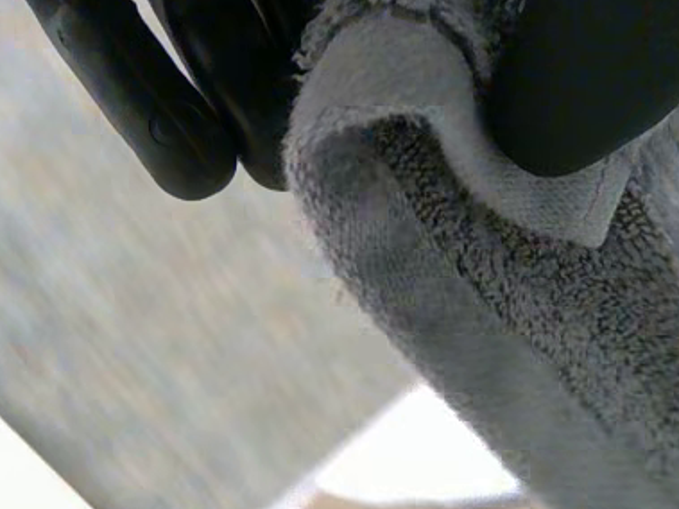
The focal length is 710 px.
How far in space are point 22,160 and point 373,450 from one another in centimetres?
44.3

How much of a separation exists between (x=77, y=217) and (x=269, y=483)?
343 mm

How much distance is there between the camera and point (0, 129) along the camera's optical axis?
64.2cm

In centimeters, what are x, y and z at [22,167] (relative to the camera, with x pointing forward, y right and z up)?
(65.4, -29.4, 8.1)

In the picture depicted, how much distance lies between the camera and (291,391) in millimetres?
754

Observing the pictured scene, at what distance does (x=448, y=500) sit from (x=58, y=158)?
0.457 metres

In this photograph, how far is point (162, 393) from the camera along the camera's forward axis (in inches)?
28.77

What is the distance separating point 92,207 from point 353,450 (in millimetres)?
364

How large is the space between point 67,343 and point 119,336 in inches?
1.93

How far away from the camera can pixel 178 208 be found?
691 millimetres

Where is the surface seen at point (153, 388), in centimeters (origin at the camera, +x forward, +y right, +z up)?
(72.8, -18.8, -13.4)

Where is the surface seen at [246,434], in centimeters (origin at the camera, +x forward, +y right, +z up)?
(75.6, -9.7, -18.7)

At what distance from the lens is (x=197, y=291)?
2.342ft

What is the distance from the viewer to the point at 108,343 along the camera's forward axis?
27.94 inches

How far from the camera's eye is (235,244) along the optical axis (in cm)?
71.1

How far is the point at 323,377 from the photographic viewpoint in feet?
2.484

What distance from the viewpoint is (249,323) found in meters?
0.730

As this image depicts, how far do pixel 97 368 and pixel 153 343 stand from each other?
0.192 feet
